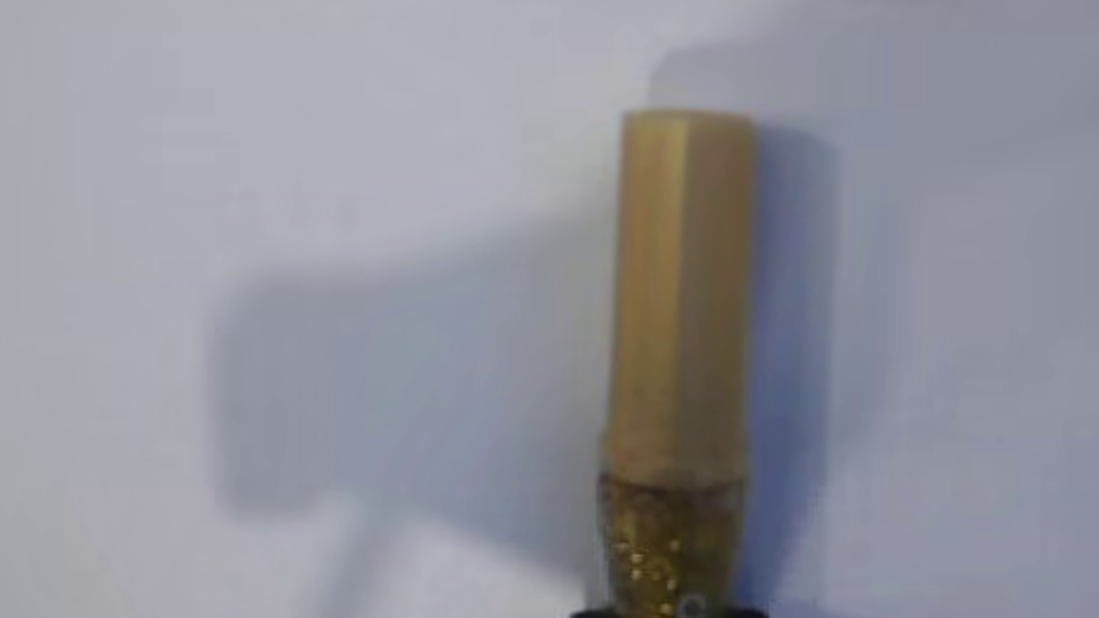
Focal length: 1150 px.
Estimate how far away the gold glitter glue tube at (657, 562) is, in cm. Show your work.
True size: about 1.2 cm
Edge pixels: (606, 559), (733, 567)
Size in pixels = sqrt((733 - 606)^2 + (567 - 559)^2) = 127 px
Distance from the camera = focal length * true size / size in pixels = 1150 * 1.2 / 127 = 10.9 cm
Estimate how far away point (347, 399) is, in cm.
11.8
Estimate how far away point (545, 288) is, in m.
0.113
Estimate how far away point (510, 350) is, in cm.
11.5
